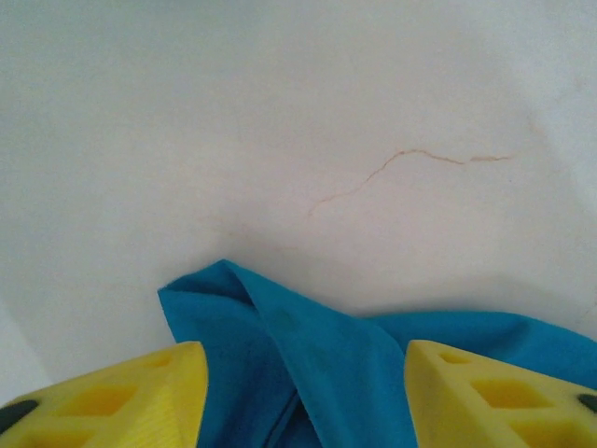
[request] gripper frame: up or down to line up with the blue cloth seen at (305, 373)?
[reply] Down.
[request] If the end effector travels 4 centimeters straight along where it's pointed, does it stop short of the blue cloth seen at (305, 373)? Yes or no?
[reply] Yes.
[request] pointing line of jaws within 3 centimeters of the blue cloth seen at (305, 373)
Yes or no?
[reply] No.
